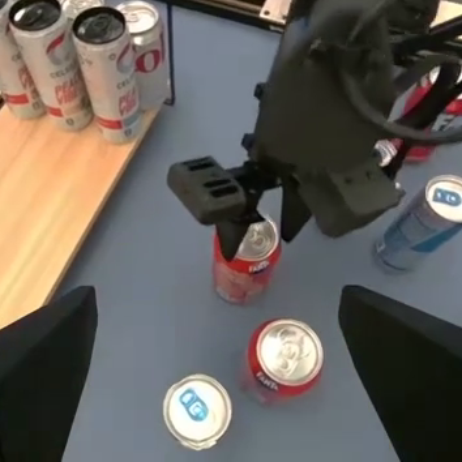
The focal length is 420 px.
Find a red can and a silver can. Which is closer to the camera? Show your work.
Red can: pixel (240, 274), depth ≈ 40.2 cm
Silver can: pixel (196, 401), depth ≈ 32.2 cm
Comparison: 32.2 < 40.2
Answer: silver can
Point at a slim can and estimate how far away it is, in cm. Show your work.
Position in the image: (445, 206)
Edge pixels: (408, 206), (444, 243)
Size in pixels = √((444 − 408)² + (243 − 206)²) = 52 px
True size ≈ 5.1 cm
Distance from the camera = focal length × true size / size in pixels = 420 × 5.1 / 52 = 41.2 cm
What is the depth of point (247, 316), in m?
0.488
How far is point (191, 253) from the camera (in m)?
0.525
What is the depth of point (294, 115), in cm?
22.5
